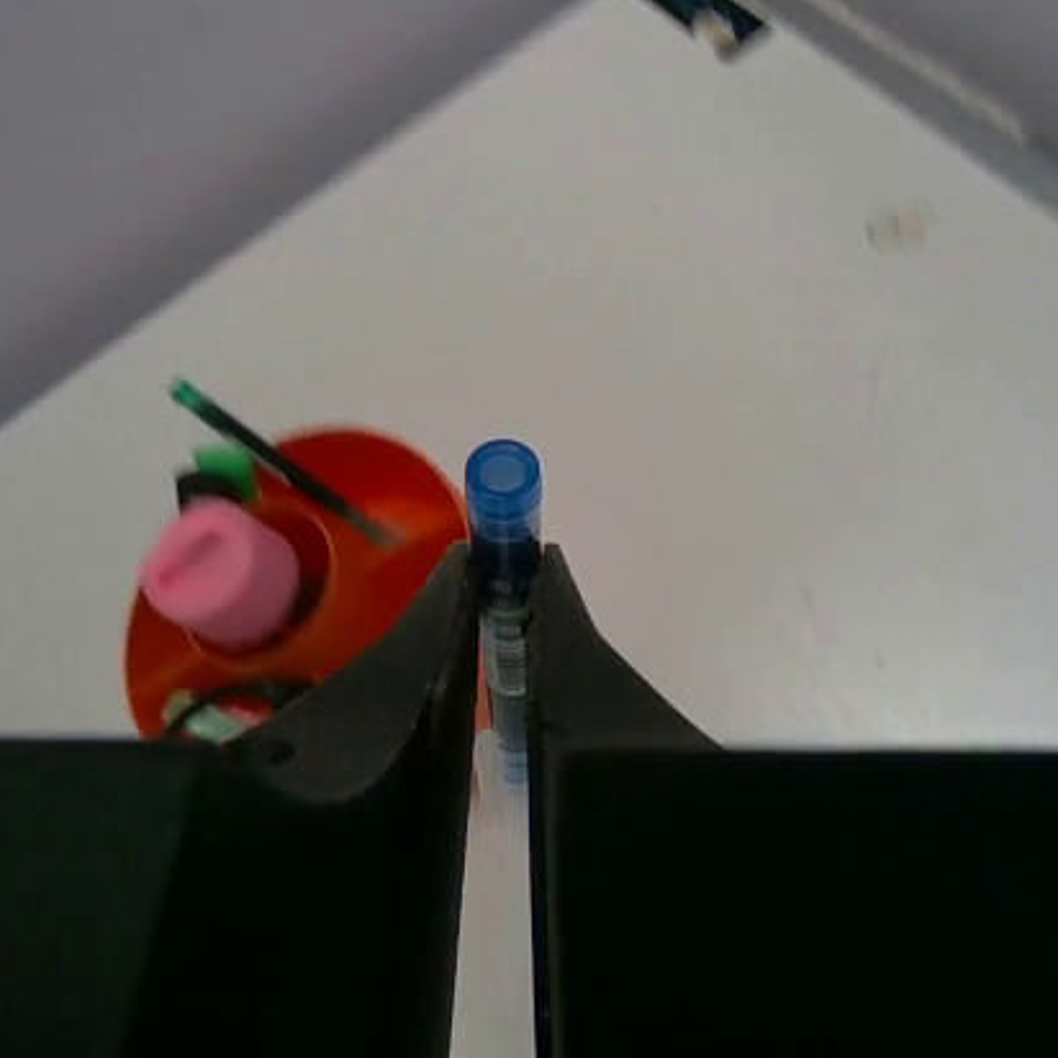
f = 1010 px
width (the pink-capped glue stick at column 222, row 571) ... 49mm
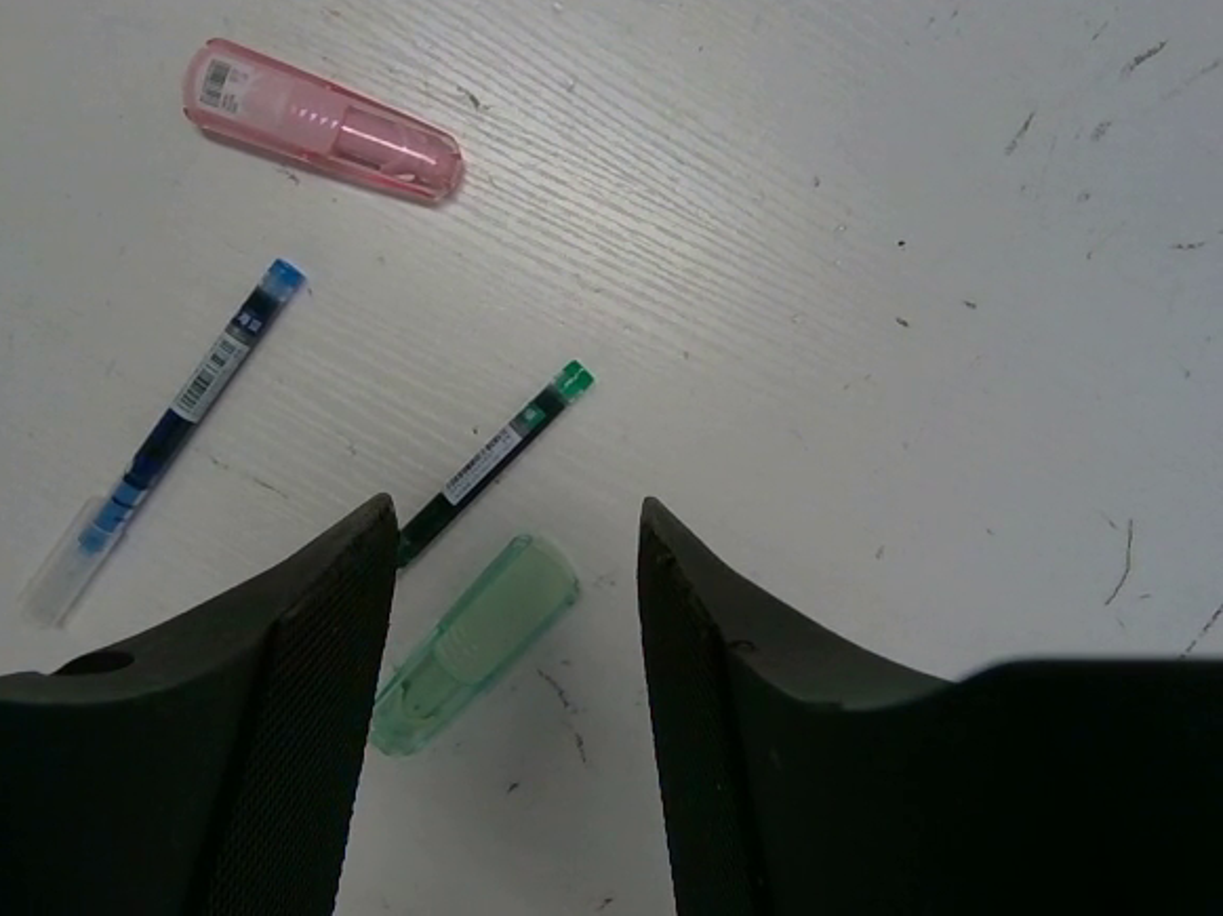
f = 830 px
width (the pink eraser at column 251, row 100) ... 25mm
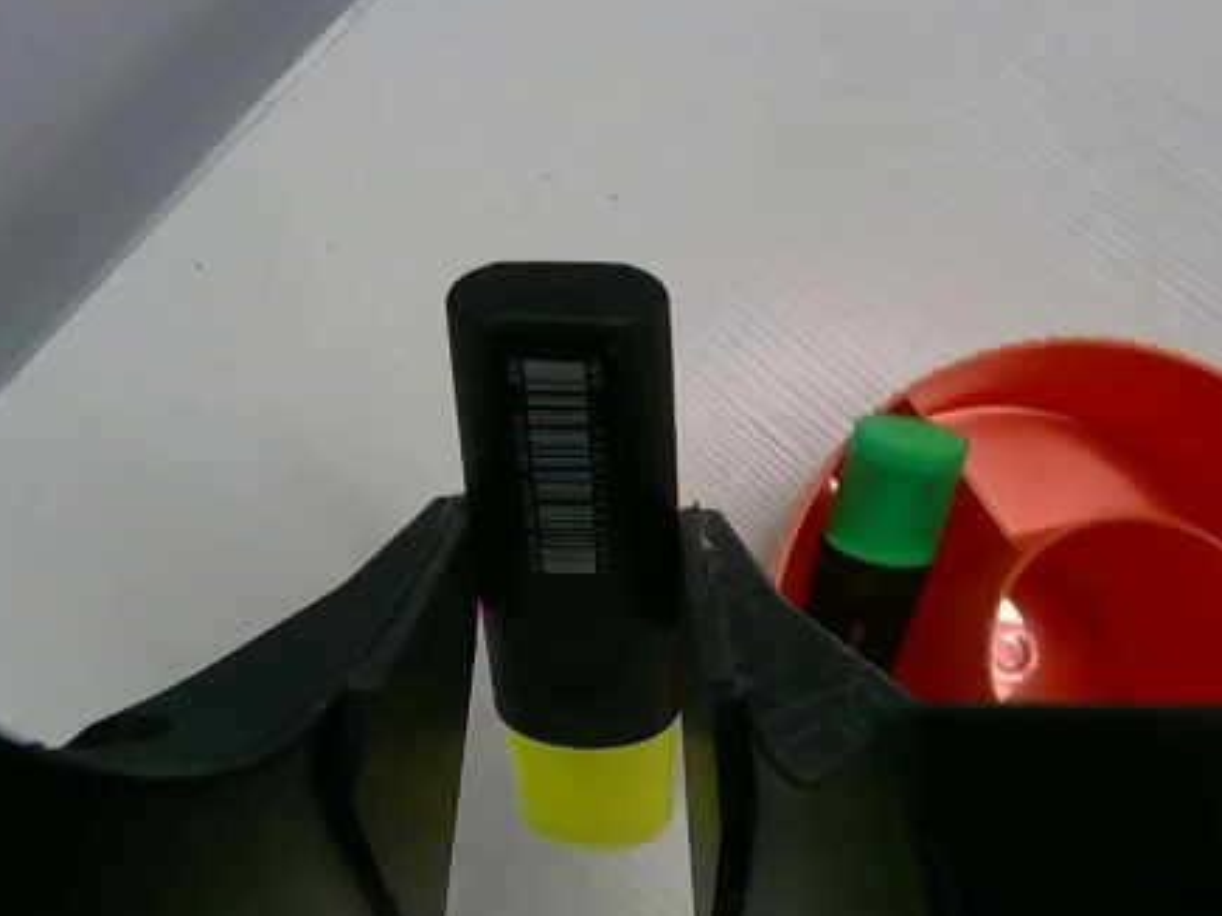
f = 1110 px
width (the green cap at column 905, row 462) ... 25mm
